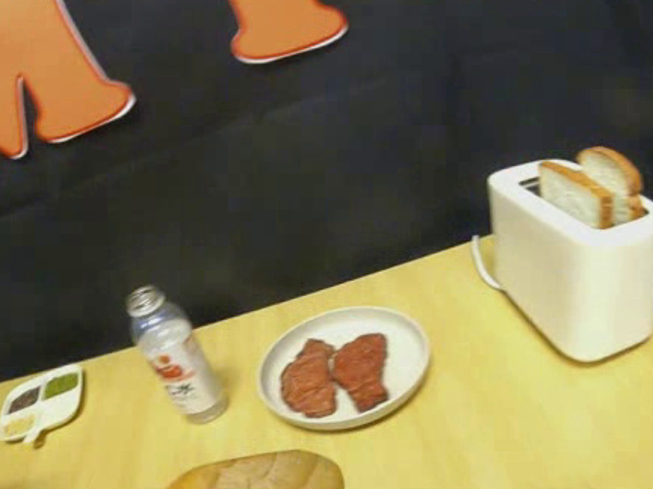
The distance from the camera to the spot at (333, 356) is 0.568m.
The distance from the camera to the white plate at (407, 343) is 0.555m.
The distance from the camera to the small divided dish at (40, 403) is 0.606m.
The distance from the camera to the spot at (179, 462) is 0.467m.
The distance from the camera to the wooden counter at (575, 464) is 0.348m.
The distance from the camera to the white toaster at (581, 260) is 0.389m.
